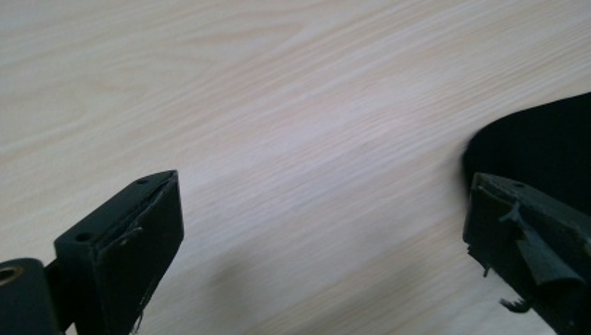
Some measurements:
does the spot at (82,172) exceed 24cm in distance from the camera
No

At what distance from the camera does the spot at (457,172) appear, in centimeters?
Around 13.1cm

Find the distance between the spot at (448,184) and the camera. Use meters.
Around 0.129m

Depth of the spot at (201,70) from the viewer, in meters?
Around 0.164m

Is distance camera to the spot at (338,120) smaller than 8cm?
No

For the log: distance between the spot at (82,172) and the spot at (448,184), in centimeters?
Around 16.3cm

